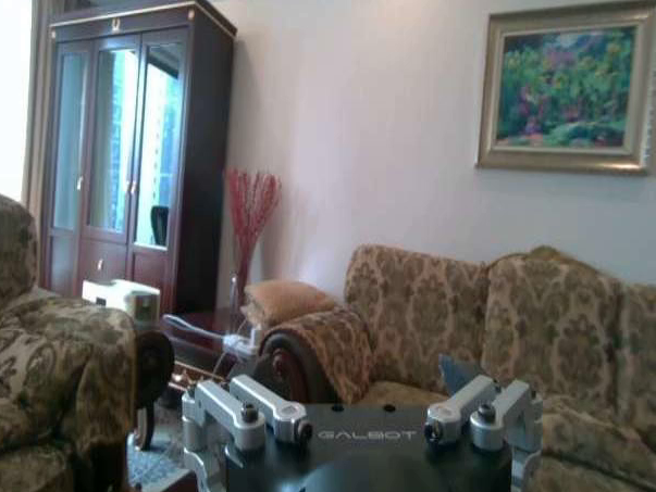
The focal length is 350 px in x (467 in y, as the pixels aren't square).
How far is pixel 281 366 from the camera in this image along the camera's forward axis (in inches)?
56.08

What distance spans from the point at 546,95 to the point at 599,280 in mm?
804

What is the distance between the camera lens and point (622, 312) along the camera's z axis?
1507 mm

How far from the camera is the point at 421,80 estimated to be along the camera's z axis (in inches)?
84.92

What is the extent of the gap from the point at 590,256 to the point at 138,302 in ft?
8.13

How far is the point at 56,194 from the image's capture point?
9.589 ft

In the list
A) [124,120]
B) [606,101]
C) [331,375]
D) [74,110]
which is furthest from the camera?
[74,110]

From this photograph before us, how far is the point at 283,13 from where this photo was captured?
8.397ft

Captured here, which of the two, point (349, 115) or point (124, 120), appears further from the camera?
point (124, 120)

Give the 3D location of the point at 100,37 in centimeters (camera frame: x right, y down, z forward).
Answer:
(-170.5, -117.6, 268.1)

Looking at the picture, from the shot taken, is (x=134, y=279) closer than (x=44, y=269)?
Yes

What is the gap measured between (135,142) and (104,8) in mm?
872

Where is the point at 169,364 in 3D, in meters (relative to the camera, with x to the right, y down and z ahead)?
(-0.565, 0.317, 1.265)

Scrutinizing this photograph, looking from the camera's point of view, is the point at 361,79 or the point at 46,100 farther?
the point at 46,100

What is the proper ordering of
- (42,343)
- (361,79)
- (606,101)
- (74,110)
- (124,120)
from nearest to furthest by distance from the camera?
1. (42,343)
2. (606,101)
3. (361,79)
4. (124,120)
5. (74,110)

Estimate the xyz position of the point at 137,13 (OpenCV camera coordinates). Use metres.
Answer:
(-1.345, -1.235, 2.520)

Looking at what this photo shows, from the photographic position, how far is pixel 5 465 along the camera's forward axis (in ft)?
2.88

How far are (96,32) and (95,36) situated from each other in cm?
2.6

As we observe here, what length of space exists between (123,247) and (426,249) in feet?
6.88

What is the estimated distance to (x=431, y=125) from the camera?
213.0 centimetres

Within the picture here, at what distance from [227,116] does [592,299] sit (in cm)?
245.0

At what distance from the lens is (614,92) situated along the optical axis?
1759 millimetres

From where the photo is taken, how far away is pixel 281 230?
2.51m
